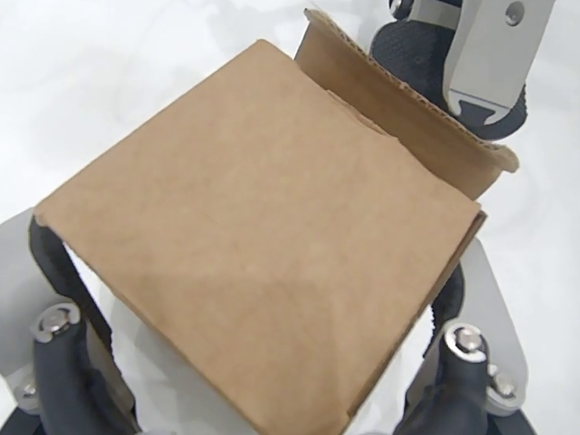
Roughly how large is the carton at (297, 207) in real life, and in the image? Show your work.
Real size ≈ 8.5 cm
Edges: (182, 96), (415, 321)
Size in the image = √((415 - 182)² + (321 - 96)²) = 324 px
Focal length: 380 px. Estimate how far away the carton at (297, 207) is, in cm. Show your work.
Distance from the camera = focal length · real size / size in the image = 380 · 8.5 / 324 = 10.0 cm
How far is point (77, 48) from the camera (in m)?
0.205
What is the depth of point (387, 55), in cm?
13.4
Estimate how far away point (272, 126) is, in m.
0.104
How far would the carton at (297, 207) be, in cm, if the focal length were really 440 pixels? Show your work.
Distance from the camera = focal length · real size / size in the image = 440 · 8.5 / 324 = 11.5 cm
